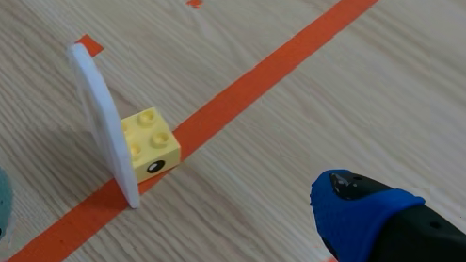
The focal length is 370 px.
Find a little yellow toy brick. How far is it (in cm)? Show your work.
Position in the image: (149, 139)
Edge pixels: (139, 113), (161, 172)
Size in pixels = √((161 − 139)² + (172 − 113)²) = 63 px
Real size ≈ 3.5 cm
Depth = focal length × real size ÷ size in pixels = 370 × 3.5 ÷ 63 = 20.6 cm
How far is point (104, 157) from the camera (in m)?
0.21
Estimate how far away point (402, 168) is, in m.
0.22
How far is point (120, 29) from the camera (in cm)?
26.3
